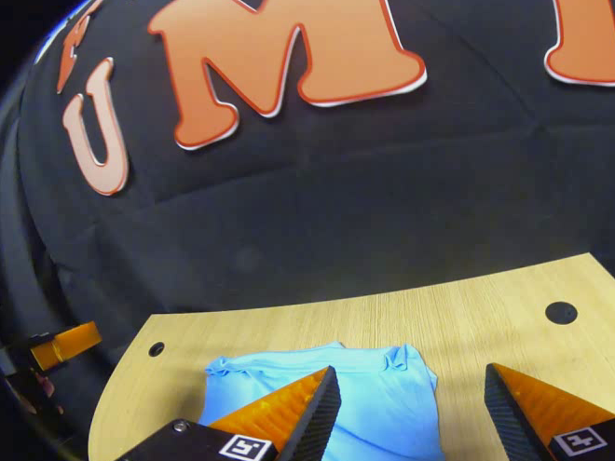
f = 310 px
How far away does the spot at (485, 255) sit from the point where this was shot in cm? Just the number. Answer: 42.0
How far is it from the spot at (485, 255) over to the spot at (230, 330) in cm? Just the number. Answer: 52.4
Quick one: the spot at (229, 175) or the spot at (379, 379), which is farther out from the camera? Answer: spot at (229, 175)
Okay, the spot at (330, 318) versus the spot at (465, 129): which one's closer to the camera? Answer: spot at (465, 129)
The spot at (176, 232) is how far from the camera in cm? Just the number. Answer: 52.8
